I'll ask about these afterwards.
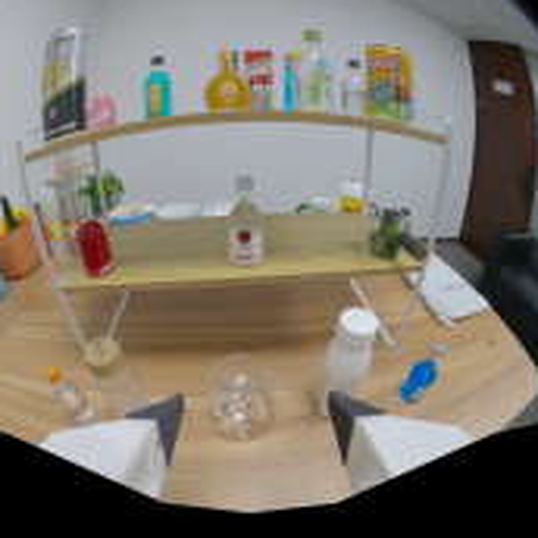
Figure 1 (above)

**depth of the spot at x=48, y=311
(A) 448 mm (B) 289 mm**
A

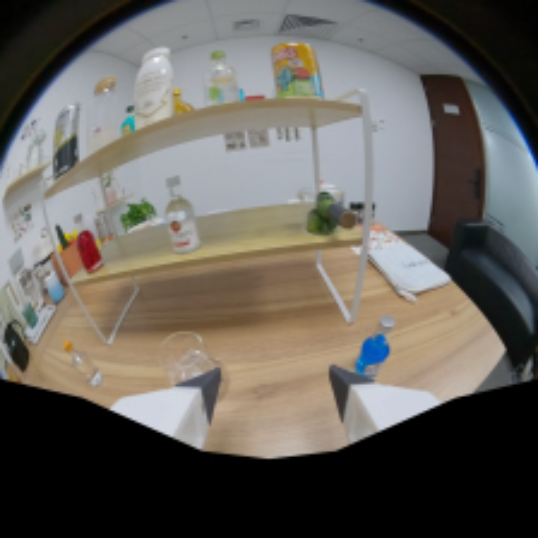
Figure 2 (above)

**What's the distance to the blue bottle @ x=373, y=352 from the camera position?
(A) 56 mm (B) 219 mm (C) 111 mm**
B

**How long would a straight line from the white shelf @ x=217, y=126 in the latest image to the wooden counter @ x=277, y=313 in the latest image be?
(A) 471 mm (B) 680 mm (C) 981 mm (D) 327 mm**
D

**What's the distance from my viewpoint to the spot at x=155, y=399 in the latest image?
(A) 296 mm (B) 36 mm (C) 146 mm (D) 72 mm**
D

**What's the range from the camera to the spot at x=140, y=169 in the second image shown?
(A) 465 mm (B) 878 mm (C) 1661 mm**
C

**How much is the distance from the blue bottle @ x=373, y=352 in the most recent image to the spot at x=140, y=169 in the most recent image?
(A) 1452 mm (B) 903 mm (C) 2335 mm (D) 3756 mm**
C

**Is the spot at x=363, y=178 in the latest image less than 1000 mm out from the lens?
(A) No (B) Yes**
A

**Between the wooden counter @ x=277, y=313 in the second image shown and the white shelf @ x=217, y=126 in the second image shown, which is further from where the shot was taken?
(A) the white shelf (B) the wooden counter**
B

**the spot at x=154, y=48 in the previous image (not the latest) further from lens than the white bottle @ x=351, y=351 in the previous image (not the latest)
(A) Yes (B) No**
A

